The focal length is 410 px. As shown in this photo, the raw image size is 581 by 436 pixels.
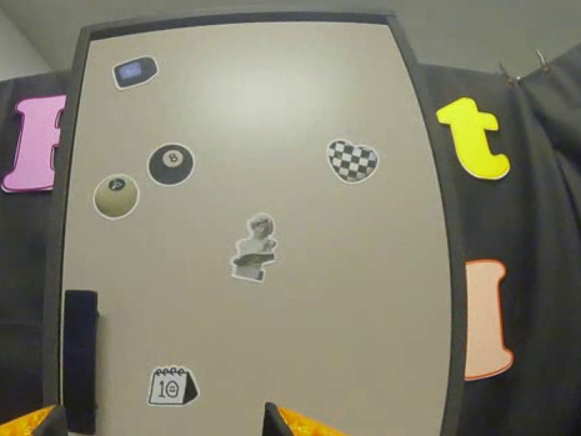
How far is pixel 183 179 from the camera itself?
1.142 feet

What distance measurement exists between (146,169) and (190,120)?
0.069m

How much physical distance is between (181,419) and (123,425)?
56 mm

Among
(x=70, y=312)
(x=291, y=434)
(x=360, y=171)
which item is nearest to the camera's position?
(x=291, y=434)

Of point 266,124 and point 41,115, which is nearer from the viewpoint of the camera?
point 266,124

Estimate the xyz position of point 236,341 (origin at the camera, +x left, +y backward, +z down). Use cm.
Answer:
(4.1, -31.2, 11.5)

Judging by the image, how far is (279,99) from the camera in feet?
1.235

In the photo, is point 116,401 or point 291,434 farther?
point 116,401

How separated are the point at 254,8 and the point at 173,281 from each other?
0.370m

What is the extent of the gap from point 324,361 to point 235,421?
94mm

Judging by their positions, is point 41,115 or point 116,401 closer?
point 116,401

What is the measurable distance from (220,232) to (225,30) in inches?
10.47

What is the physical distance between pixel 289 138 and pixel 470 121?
32.62 inches

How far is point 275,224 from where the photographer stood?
0.340 meters

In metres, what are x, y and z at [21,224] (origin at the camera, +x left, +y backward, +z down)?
(0.603, -0.758, 0.007)

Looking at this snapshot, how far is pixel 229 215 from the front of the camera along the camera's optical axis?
0.340 m

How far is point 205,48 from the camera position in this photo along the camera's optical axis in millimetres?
397

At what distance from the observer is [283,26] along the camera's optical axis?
16.11 inches

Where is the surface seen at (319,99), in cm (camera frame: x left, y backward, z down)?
(-3.4, -37.7, -13.0)

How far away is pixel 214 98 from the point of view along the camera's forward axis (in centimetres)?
37.5

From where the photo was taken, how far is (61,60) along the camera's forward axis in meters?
2.382

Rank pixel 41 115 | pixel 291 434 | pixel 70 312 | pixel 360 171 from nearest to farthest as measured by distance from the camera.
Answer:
pixel 291 434 → pixel 70 312 → pixel 360 171 → pixel 41 115

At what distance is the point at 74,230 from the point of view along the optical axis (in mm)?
329
